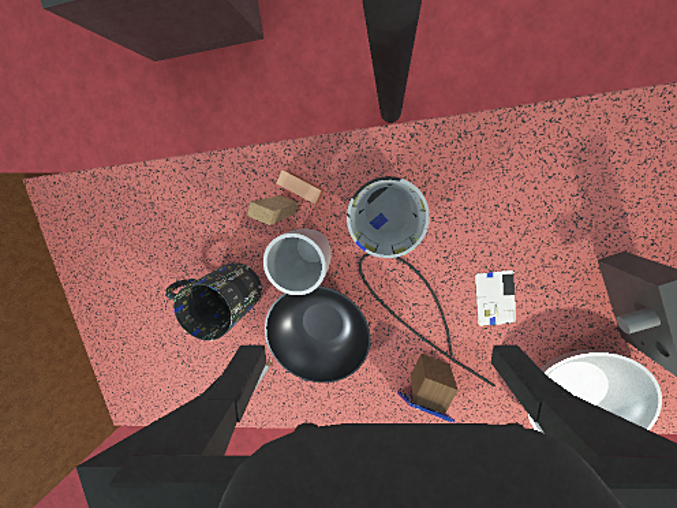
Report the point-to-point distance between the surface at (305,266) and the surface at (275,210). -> 125 millimetres
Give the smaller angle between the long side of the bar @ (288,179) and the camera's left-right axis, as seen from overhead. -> 26°
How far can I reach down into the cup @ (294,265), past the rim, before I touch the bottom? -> 91 millimetres
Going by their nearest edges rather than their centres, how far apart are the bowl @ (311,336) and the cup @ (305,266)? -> 8 millimetres
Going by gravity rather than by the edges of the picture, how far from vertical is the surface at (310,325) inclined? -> 89°
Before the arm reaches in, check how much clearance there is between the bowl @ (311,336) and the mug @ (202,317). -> 31 millimetres
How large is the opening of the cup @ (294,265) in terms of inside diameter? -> 73 millimetres
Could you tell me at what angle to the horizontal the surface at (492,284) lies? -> 0°
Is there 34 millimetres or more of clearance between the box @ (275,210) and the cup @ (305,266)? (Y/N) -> N
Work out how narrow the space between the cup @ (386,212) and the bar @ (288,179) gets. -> 59 millimetres
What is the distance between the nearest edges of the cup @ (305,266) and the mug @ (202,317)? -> 68 millimetres
